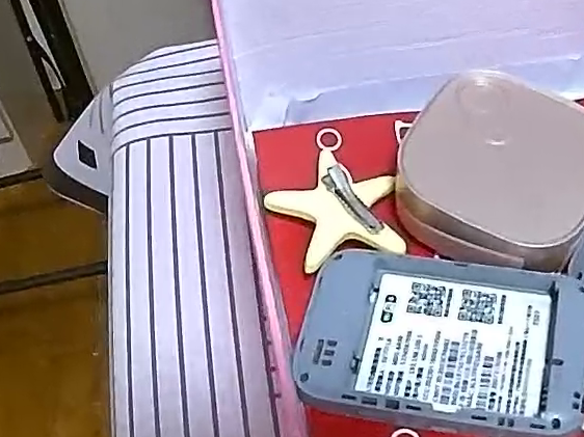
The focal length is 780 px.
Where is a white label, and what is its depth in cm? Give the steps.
Position in the image: (454, 347)
Edges: (368, 334), (545, 359)
Apparent span = sqrt((545 - 368)^2 + (359 - 334)^2) = 179 px
Physical span ≈ 6.0 cm
Depth = focal length * physical span / apparent span = 780 * 6.0 / 179 = 26.1 cm
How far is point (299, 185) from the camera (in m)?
0.293
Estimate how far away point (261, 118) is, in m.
0.318
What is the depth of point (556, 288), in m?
0.258
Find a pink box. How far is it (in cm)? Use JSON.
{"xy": [345, 9], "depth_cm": 29.0}
